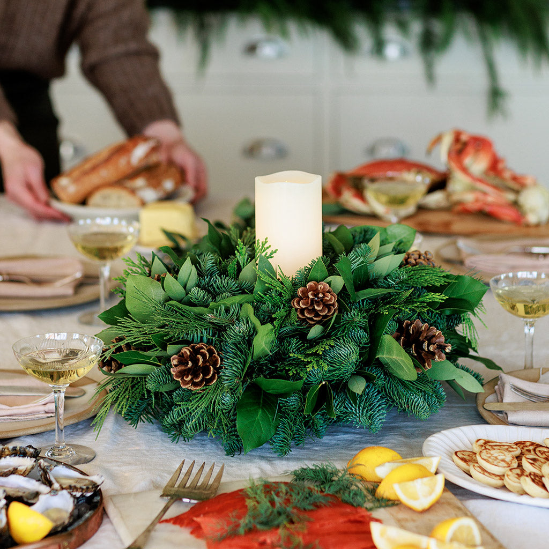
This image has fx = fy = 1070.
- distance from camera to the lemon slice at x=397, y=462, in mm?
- Depth: 1032 millimeters.
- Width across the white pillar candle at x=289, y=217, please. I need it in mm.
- About 73 millimeters.
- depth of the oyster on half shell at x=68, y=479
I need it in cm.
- Maybe 100.3 centimeters.
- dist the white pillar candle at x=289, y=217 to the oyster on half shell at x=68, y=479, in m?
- Approximately 0.372 meters.
